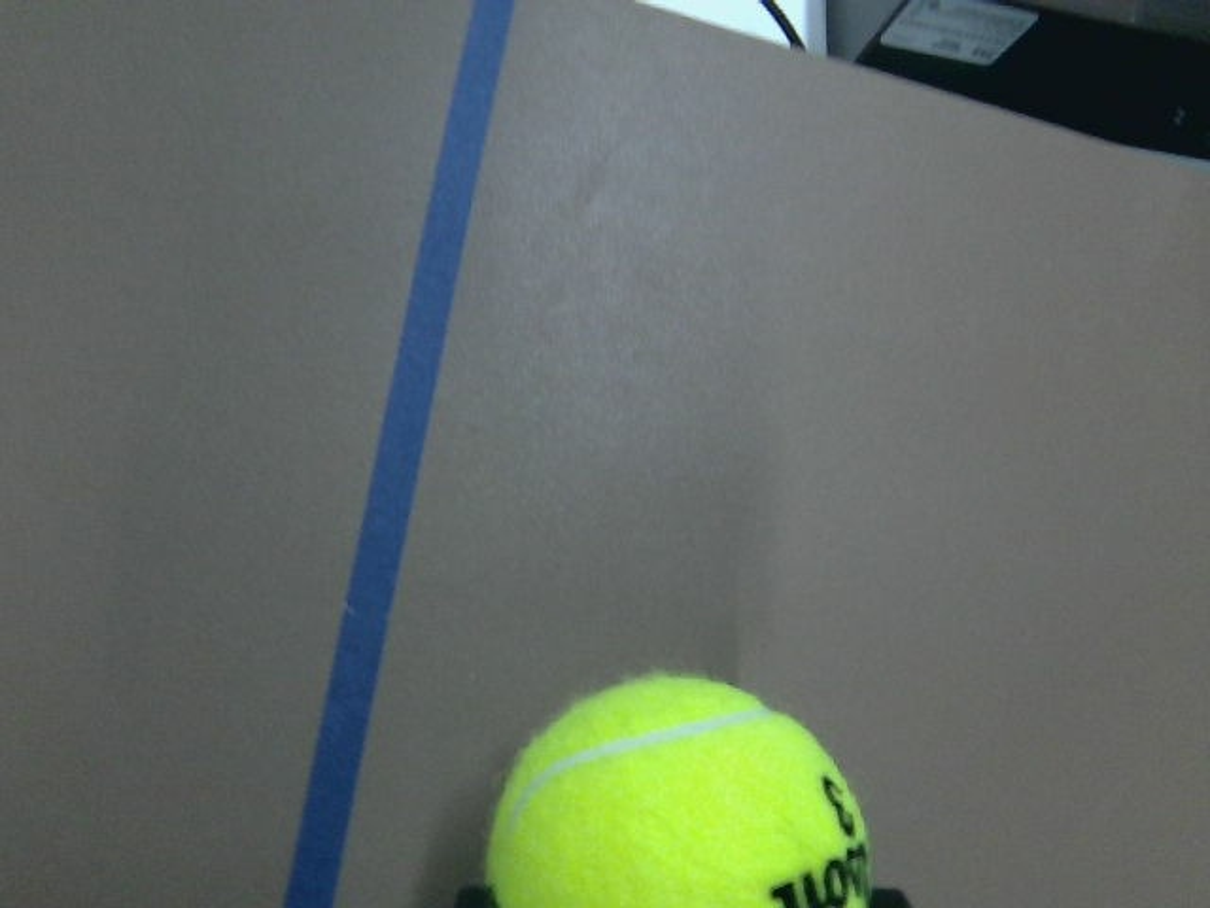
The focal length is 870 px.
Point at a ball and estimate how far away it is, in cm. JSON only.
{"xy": [670, 793], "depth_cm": 13.6}
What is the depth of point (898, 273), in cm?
24.8
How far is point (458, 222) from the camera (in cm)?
22.2
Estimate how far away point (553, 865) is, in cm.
13.7
